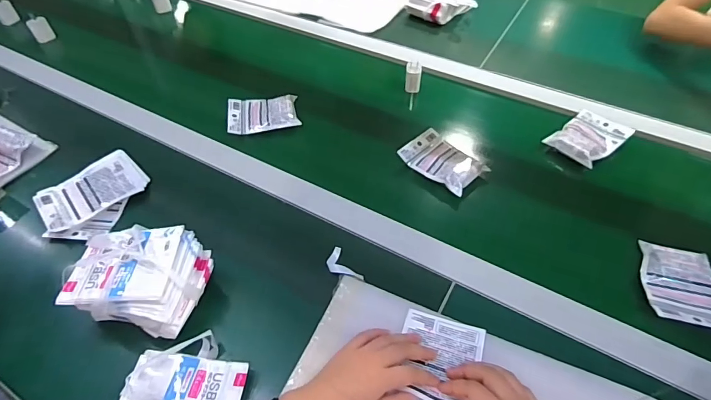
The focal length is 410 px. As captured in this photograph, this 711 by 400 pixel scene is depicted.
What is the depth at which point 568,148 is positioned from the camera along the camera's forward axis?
0.711m

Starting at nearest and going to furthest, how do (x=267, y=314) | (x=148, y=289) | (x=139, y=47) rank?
(x=148, y=289) → (x=267, y=314) → (x=139, y=47)

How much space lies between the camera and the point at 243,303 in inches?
22.41

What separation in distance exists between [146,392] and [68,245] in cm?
30.5

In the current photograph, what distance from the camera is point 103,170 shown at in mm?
695

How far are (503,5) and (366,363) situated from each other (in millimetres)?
994

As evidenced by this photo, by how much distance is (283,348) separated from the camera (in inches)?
20.90

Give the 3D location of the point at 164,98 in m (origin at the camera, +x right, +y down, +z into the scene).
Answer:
(-0.779, -0.415, 1.692)

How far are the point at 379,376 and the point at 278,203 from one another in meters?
0.325

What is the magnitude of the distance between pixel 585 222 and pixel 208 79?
4.806 feet

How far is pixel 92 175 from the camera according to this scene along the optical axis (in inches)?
27.06

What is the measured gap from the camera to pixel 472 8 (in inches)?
41.55

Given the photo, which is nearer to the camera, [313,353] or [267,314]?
[313,353]

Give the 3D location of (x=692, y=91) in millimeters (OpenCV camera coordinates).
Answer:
(717, -231, 883)

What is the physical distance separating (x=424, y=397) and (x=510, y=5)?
0.999 meters

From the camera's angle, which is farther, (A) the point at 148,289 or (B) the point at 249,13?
(B) the point at 249,13

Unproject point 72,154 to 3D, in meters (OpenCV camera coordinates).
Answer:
(-0.623, -0.101, 0.915)

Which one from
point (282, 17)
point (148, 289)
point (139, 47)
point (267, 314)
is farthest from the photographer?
point (139, 47)

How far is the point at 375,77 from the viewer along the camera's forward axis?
4.354 ft

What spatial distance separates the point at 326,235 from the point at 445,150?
0.258 m

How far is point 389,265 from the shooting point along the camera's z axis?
0.593m

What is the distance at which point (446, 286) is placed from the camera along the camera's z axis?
1.855 feet

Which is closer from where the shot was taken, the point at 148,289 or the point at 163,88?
the point at 148,289
